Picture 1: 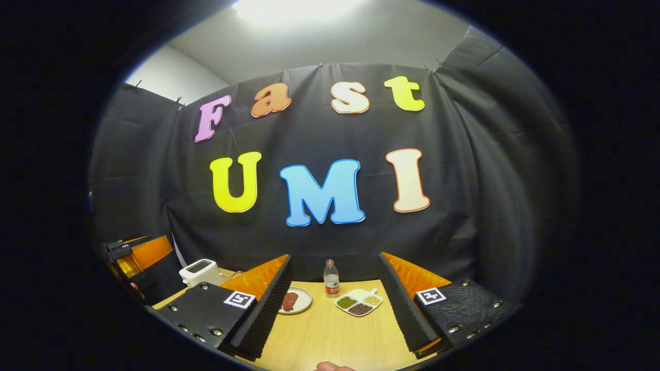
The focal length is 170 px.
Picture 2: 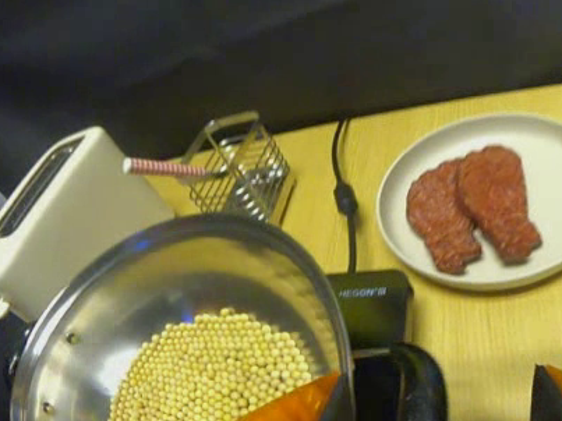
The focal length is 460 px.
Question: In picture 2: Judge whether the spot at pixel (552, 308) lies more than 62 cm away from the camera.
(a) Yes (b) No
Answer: (b)

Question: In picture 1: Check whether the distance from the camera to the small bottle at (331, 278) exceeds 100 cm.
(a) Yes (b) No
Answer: (b)

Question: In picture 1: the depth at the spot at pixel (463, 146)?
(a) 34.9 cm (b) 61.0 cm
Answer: (b)

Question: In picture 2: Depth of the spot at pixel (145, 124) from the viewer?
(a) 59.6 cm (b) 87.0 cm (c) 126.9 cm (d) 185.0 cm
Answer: (a)

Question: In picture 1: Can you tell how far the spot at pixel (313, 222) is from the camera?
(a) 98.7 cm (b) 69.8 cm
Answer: (b)

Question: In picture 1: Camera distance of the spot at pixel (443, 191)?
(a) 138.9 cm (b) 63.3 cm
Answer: (b)

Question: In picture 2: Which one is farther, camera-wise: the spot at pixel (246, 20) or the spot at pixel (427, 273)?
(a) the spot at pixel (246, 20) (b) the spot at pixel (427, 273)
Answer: (a)

